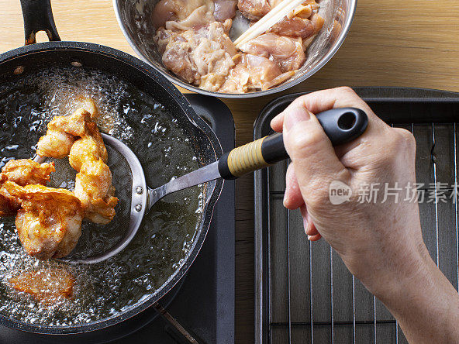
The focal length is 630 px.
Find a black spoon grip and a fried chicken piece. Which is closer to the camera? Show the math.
Black spoon grip: at (276, 148), depth ≈ 41.9 cm
Fried chicken piece: at (46, 219), depth ≈ 52.0 cm
Comparison: 41.9 < 52.0
Answer: black spoon grip
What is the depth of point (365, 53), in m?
0.688
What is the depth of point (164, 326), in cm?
59.2
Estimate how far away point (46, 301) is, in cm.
54.8
